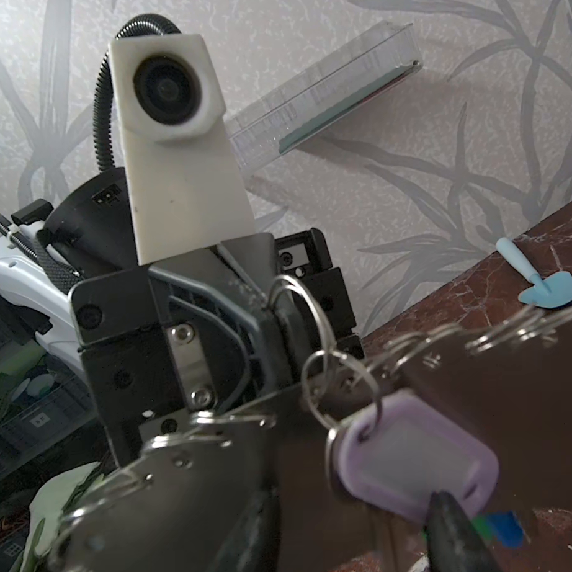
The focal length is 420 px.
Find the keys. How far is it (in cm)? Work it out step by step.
Position in the image: (411, 469)
Edge pixels: (382, 508), (446, 417)
Apparent size = √((446 − 382)² + (508 − 417)²) = 111 px
True size ≈ 2.2 cm
Distance from the camera = focal length × true size / apparent size = 420 × 2.2 / 111 = 8.3 cm
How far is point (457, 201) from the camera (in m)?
0.779
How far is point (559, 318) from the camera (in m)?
0.094
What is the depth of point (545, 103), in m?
0.745
